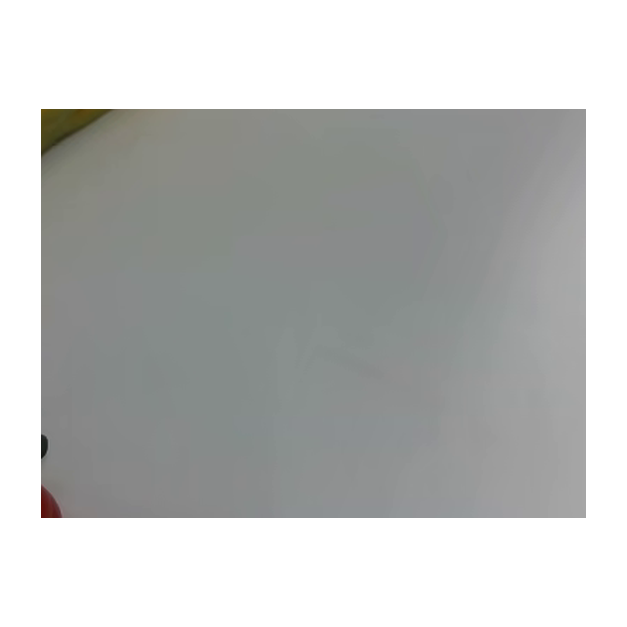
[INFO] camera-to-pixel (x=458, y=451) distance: 36.5 centimetres
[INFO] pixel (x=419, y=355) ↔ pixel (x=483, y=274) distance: 5.9 centimetres
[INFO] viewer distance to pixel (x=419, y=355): 39.7 centimetres
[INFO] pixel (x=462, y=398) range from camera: 38.1 centimetres
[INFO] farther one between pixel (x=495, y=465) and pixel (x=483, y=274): pixel (x=483, y=274)
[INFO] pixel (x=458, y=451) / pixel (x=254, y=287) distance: 13.4 centimetres
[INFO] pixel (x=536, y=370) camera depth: 38.6 centimetres
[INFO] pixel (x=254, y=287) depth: 43.0 centimetres
